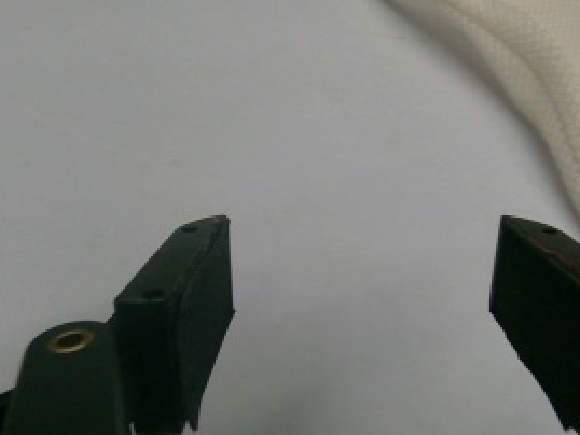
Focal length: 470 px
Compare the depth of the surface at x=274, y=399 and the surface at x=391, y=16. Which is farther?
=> Probably the surface at x=391, y=16.
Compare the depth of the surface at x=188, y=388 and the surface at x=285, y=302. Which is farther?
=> Probably the surface at x=285, y=302.
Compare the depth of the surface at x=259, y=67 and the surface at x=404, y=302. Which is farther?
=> Probably the surface at x=259, y=67.
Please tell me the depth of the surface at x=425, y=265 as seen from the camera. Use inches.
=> Its depth is about 6.4 inches.
